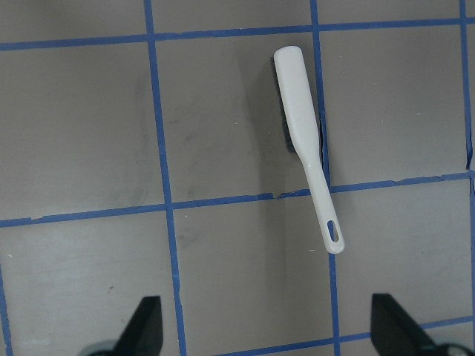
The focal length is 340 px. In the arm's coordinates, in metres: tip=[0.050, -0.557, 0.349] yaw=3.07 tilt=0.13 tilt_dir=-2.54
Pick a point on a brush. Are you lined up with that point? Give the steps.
Brush: pixel (292, 81)
Where the gripper would land: (225, 214)
Gap right in the image: about 0.089 m
Gap up in the image: about 0.180 m
Image right, in the arm's axes = (cos(yaw), sin(yaw)) = (cos(3.07), sin(3.07)) = (-0.997, 0.072)
Image up, in the arm's axes = (-sin(yaw), cos(yaw)) = (-0.072, -0.997)
Move = gap right * image right + gap up * image up = 0.089 * (-0.997, 0.072) + 0.180 * (-0.072, -0.997) = (-0.102, -0.173) m
Target = tip + move = (0.050, -0.557) + (-0.102, -0.173) = (-0.052, -0.730) m
Length of the move = sqrt((-0.102)^2 + (-0.173)^2) = 0.201 m
Lined up (within 0.02 m)? 0.201 >= 0.02, so no
